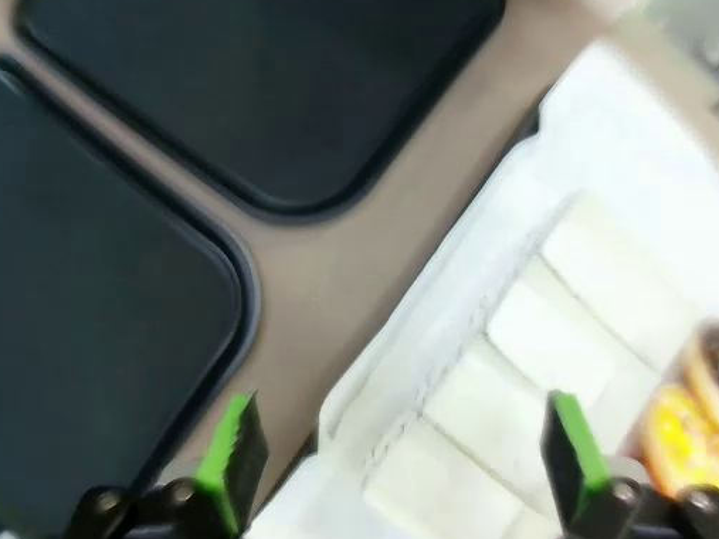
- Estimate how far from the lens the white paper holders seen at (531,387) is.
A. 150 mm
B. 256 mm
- B
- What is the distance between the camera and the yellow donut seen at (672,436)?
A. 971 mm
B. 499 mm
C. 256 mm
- C
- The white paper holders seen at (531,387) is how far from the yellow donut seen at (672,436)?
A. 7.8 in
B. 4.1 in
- B
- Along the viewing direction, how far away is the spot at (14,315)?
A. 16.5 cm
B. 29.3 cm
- B
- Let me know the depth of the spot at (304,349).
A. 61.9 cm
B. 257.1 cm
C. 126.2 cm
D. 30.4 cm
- D
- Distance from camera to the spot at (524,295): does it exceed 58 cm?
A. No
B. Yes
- A
